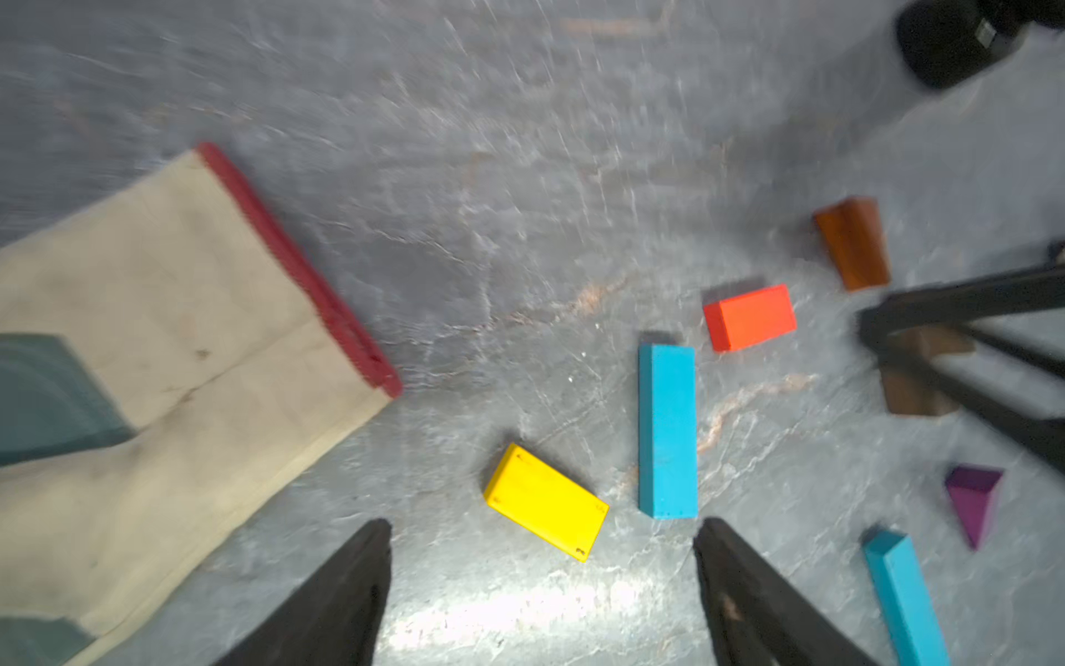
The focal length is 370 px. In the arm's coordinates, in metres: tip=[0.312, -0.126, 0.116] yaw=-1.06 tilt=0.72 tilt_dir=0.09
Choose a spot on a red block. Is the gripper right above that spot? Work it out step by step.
Red block: pixel (752, 317)
Spot straight below the gripper: (470, 471)
Offset right in the picture ~ 0.174 m
Offset up in the picture ~ 0.081 m
Picture right, in the arm's axes = (cos(yaw), sin(yaw)) = (cos(-1.06), sin(-1.06)) = (0.489, -0.872)
Picture up, in the arm's axes = (-sin(yaw), cos(yaw)) = (0.872, 0.489)
Move = offset right * picture right + offset up * picture up = 0.174 * (0.489, -0.872) + 0.081 * (0.872, 0.489) = (0.156, -0.112) m
Goal = tip + move = (0.312, -0.126) + (0.156, -0.112) = (0.468, -0.238) m
Distance to move = sqrt(0.156**2 + (-0.112)**2) = 0.192 m
Lined up (within 0.02 m)? 0.192 >= 0.02, so no
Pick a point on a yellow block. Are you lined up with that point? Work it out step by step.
Yellow block: pixel (530, 493)
Spot straight below the gripper: (470, 471)
Offset right in the picture ~ 0.027 m
Offset up in the picture ~ -0.008 m
Picture right, in the arm's axes = (cos(yaw), sin(yaw)) = (cos(-1.06), sin(-1.06)) = (0.489, -0.872)
Picture up, in the arm's axes = (-sin(yaw), cos(yaw)) = (0.872, 0.489)
Move = offset right * picture right + offset up * picture up = 0.027 * (0.489, -0.872) + (-0.008) * (0.872, 0.489) = (0.006, -0.027) m
Goal = tip + move = (0.312, -0.126) + (0.006, -0.027) = (0.318, -0.153) m
Distance to move = sqrt(0.006**2 + (-0.027)**2) = 0.028 m
Lined up (within 0.02 m)? 0.028 >= 0.02, so no
